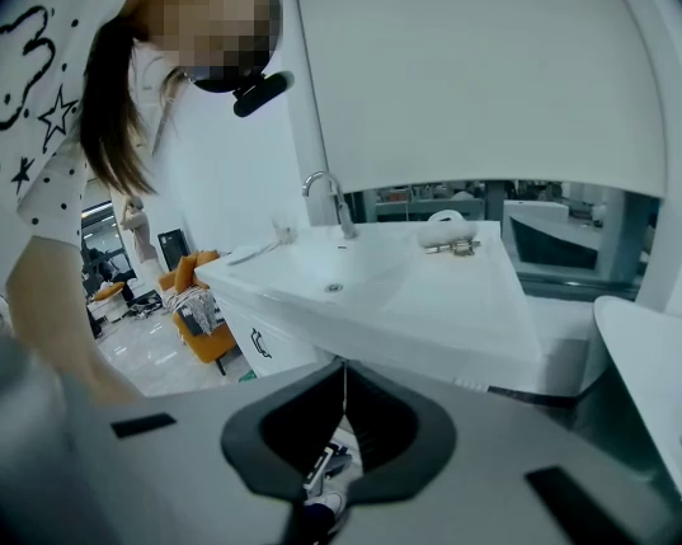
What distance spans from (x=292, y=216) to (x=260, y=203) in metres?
0.29

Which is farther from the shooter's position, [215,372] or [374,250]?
[215,372]

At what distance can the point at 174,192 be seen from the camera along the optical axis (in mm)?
2275

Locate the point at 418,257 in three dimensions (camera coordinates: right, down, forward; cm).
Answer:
(20.4, -3.9, 48.0)

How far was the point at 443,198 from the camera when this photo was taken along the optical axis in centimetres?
118.1

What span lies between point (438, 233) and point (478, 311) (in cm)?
28.2

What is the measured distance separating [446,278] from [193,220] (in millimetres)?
2774

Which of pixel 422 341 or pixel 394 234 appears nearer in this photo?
pixel 422 341

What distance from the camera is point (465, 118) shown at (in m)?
0.49

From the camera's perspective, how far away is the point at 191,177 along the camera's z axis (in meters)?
1.64

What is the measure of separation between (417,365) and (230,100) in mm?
1572

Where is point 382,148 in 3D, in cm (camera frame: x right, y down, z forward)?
(17.7, -53.0, 71.3)

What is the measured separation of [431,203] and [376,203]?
43.4cm

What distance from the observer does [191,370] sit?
1152 millimetres

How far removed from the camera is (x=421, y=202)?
48.71 inches

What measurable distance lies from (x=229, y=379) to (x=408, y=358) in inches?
49.89

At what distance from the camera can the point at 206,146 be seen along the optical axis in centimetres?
122.3

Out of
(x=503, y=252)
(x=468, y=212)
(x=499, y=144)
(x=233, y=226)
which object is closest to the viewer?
(x=503, y=252)

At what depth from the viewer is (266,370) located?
77.9 centimetres

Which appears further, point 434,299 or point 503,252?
point 503,252

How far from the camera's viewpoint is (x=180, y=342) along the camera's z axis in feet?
4.76

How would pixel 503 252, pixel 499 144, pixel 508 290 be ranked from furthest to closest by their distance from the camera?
1. pixel 499 144
2. pixel 503 252
3. pixel 508 290

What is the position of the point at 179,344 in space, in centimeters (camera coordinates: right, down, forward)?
(-148.7, 68.1, 142.7)
